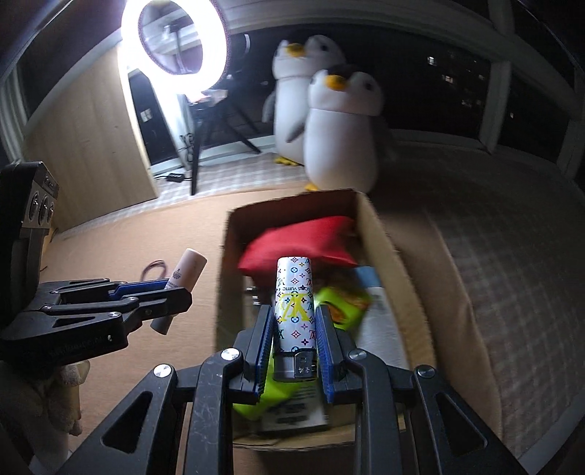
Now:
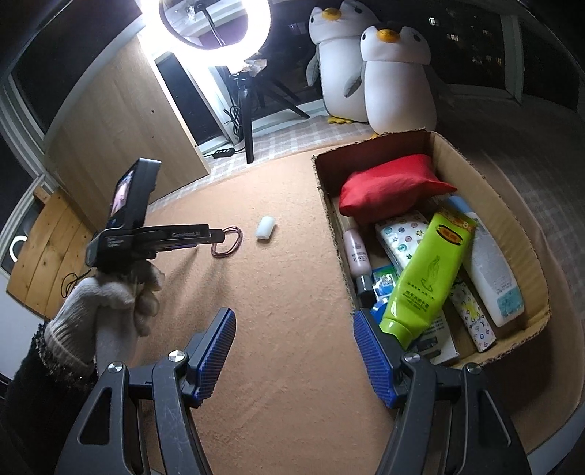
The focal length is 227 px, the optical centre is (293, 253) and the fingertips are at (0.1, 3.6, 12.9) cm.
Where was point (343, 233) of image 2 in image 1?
[243, 290]
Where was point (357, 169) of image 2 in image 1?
[274, 225]
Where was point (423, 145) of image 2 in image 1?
[347, 206]
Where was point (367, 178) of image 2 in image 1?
[272, 241]
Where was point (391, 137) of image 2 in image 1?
[313, 195]
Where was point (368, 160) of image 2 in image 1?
[286, 217]
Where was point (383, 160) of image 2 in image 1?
[302, 218]
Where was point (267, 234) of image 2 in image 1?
[183, 275]
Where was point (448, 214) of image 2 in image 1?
[341, 289]
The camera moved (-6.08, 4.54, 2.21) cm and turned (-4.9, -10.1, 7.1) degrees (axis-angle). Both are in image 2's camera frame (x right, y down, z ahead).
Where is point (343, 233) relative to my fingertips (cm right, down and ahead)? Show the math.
Same point in image 1: (243, 290)
Lens distortion: small
With the camera's turn undone = (243, 290) rotated by (4.9, 10.1, -7.1) degrees = (288, 273)
Shift in x = 288 - 343 = -55 px
Pixels from centre = 288 - 293 = -5 px
Depth = (focal length * move right - pixels from centre * move ahead) / shift = (227 * (-6.08) - (-5) * 2.21) / (-55) = (-1380.16 - (-11.05)) / (-55) = -1369.11 / (-55) = 24.9 cm
Right of the camera: about 5.6 cm
Down from the camera: about -2.3 cm
Offset = (right, down, depth) - fingertips = (5.6, -2.3, 24.9) - (0.1, 3.6, 12.9) = (5.5, -5.9, 12.0) cm
Would closing now pinch that exact spot? no
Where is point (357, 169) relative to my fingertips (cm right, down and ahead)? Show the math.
Same point in image 1: (274, 225)
Lens distortion: too large to triangulate
Depth: about 26.7 cm
Right of the camera: about 8.2 cm
Down from the camera: about -10.7 cm
Offset = (right, down, depth) - fingertips = (8.2, -10.7, 26.7) - (0.1, 3.6, 12.9) = (8.1, -14.3, 13.8) cm
Would closing now pinch that exact spot? no
